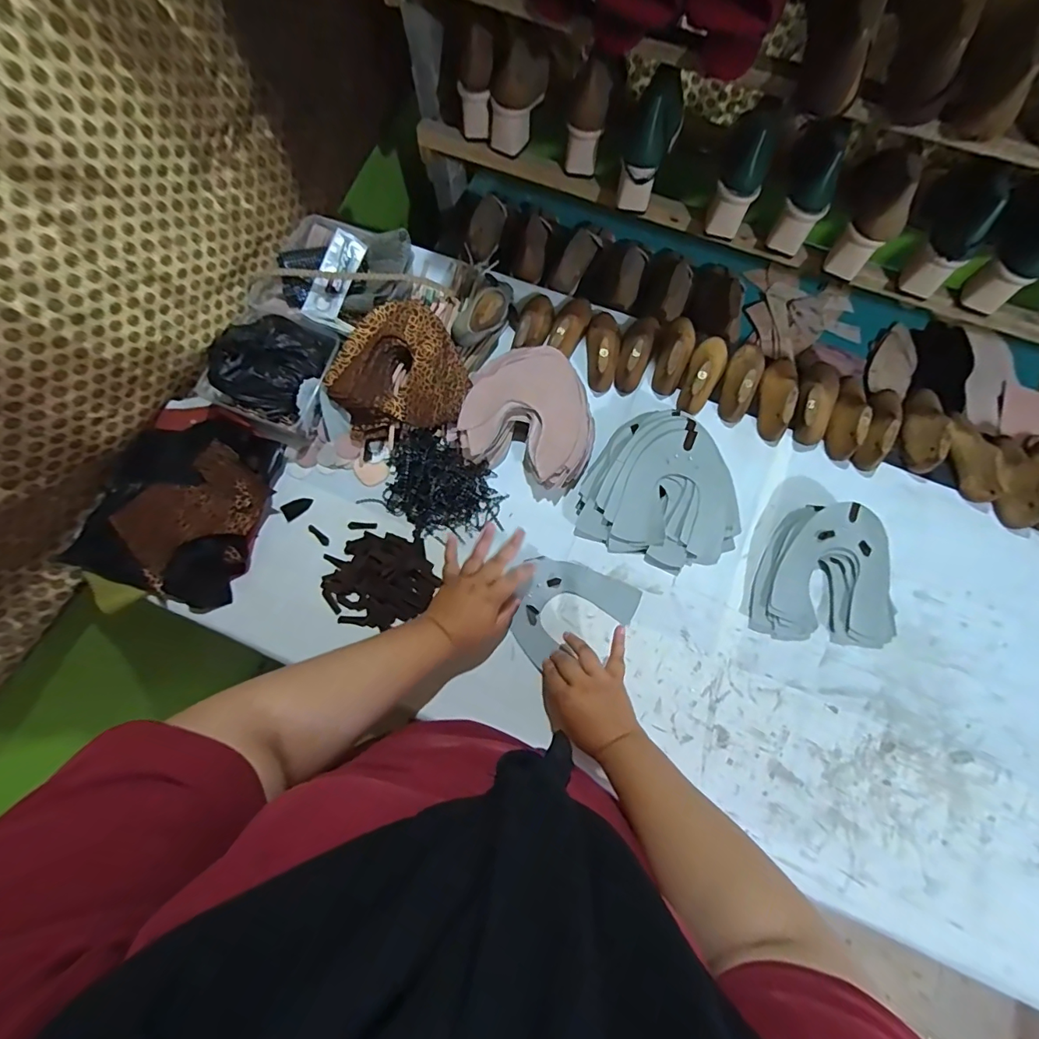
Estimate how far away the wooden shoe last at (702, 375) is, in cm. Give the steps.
Edge pixels: (717, 336), (687, 413)
Physical size ≈ 12.5 cm
Size in pixels = √((717 - 687)² + (413 - 336)²) = 83 px
Focal length ≈ 480 px
Depth = focal length · physical size / size in pixels = 480 · 12.5 / 83 = 72.3 cm
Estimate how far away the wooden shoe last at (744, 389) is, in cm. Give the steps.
Edge pixels: (755, 344), (725, 422)
Physical size ≈ 12.6 cm
Size in pixels = √((755 - 725)² + (422 - 344)²) = 84 px
Depth = focal length · physical size / size in pixels = 480 · 12.6 / 84 = 72.0 cm
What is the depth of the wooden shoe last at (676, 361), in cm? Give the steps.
Edge pixels: (687, 318), (658, 395)
Physical size ≈ 12.6 cm
Size in pixels = √((687 - 658)² + (395 - 318)²) = 82 px
Depth = focal length · physical size / size in pixels = 480 · 12.6 / 82 = 73.8 cm
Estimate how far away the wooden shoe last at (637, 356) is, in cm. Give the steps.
Edge pixels: (647, 317), (621, 395)
Physical size ≈ 12.6 cm
Size in pixels = √((647 - 621)² + (395 - 317)²) = 82 px
Depth = focal length · physical size / size in pixels = 480 · 12.6 / 82 = 73.8 cm
